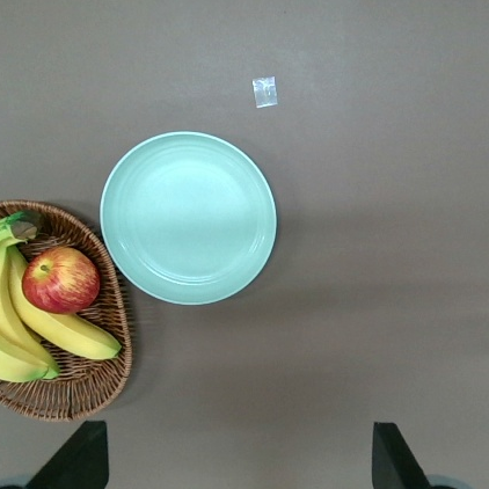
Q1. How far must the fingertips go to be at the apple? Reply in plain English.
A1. roughly 0.384 metres

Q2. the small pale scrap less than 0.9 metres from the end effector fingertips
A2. Yes

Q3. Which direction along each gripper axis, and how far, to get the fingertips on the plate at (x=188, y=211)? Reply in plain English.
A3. Go 0.086 metres to the left, 0.089 metres up and 0.368 metres forward.

